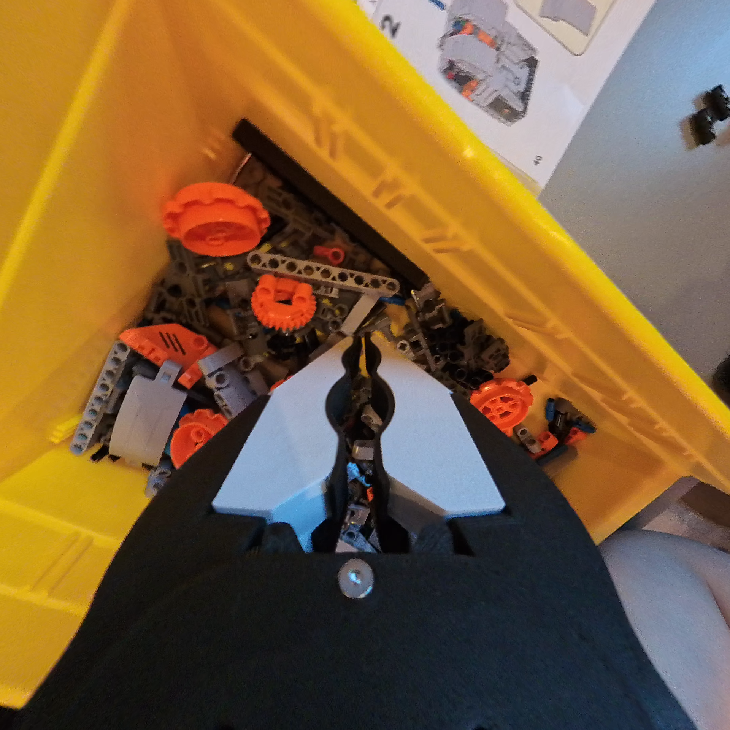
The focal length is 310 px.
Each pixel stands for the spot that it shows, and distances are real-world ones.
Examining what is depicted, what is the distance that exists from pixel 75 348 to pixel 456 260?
155mm

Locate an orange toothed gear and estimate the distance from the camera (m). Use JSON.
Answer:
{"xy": [283, 302], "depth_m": 0.148}

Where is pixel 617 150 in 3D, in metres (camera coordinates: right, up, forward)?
(0.127, 0.108, 0.155)

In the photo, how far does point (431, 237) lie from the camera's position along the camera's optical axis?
0.101 m

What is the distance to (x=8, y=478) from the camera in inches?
5.45

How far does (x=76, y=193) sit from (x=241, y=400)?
0.095m

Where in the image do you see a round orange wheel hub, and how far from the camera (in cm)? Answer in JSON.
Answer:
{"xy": [215, 219], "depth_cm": 11.3}

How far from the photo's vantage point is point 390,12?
127mm

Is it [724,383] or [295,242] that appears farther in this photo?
[724,383]

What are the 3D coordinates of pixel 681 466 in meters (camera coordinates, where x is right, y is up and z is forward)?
(0.162, -0.052, 0.157)

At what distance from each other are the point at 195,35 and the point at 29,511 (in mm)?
192

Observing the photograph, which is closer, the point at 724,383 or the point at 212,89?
the point at 212,89

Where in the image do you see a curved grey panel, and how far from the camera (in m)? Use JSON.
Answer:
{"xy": [148, 414], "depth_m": 0.150}

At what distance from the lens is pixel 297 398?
95mm

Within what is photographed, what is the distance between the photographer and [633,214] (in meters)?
0.167

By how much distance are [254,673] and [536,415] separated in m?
0.208

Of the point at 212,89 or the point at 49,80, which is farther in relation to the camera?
the point at 212,89

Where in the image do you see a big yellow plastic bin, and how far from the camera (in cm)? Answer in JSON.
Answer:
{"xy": [395, 130], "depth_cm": 6.6}

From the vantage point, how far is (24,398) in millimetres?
117

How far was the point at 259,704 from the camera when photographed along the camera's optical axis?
3.8 centimetres

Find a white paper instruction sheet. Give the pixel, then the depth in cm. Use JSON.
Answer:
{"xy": [494, 59], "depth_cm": 13.6}

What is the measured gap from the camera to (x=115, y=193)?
9.4 cm
